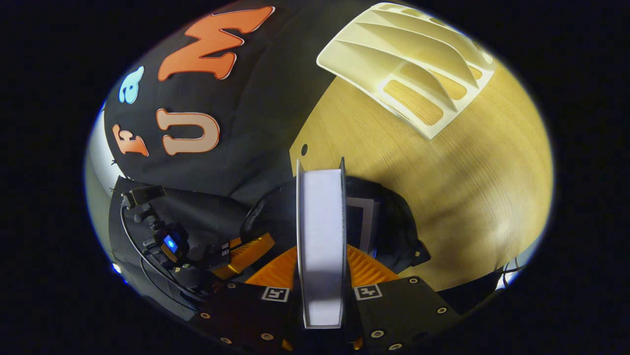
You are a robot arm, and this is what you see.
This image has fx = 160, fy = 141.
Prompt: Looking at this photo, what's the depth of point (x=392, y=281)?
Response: around 67 mm

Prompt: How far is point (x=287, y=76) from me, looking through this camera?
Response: around 422 mm

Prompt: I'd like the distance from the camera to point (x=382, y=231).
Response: around 261 mm

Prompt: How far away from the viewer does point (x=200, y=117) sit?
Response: around 434 mm

